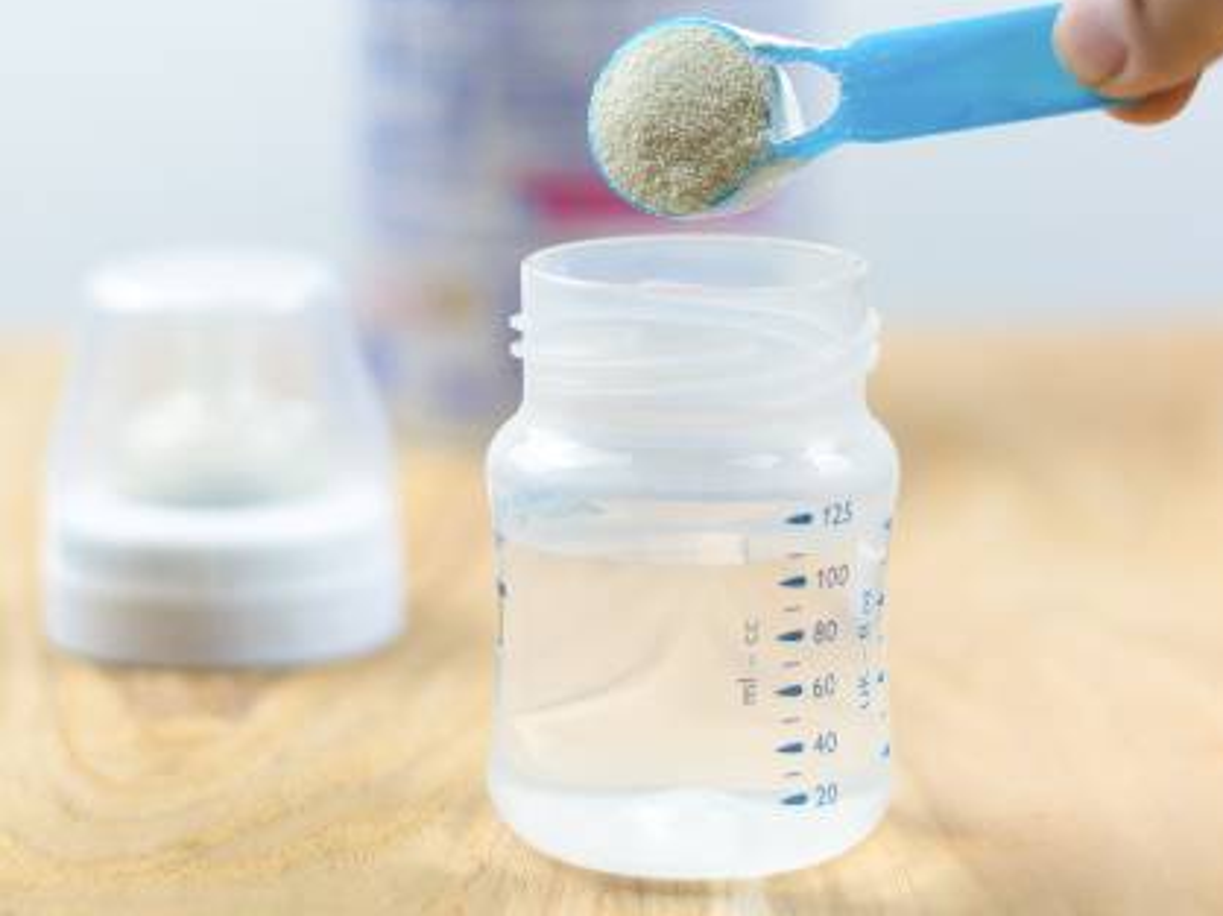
- For a 1 inch opening, is the plastic baby bottle narrow enough?
- No.
- For a 1 inch opening, is the white bottle cap narrow enough?
- No.
- Please estimate the real-world length of the bottle neck, taking its longest visible dimension. Round it. Reply in plain English.
- Best guess, 2 inches.
